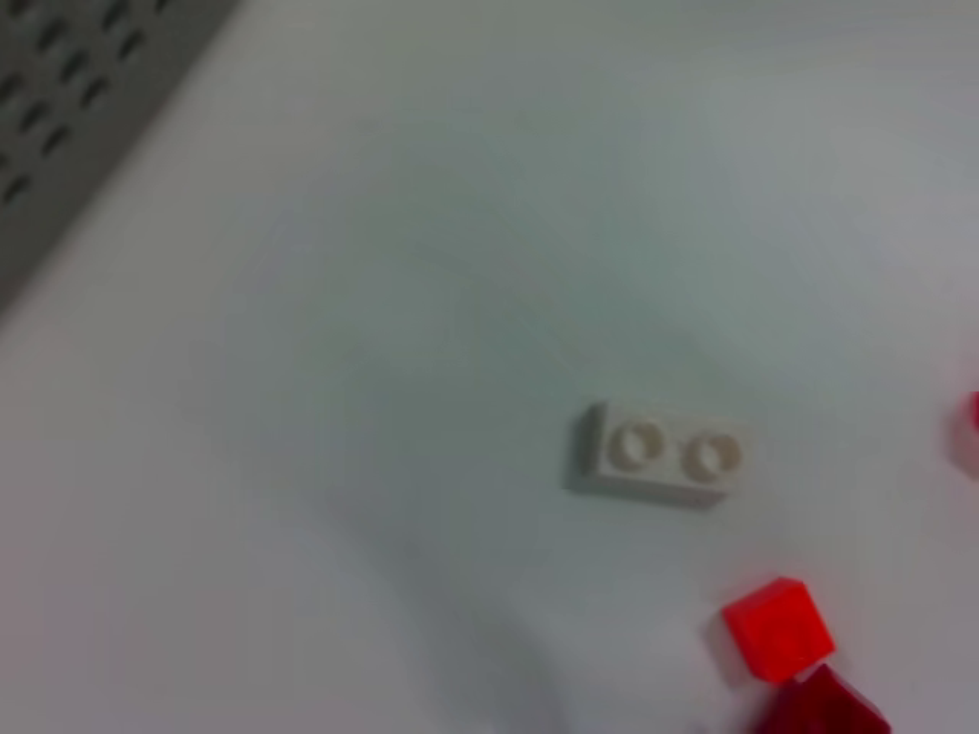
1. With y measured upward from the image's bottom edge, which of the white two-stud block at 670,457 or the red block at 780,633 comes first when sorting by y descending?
The white two-stud block.
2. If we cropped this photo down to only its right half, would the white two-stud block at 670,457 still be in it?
Yes.
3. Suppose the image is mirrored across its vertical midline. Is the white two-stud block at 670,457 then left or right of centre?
Left.
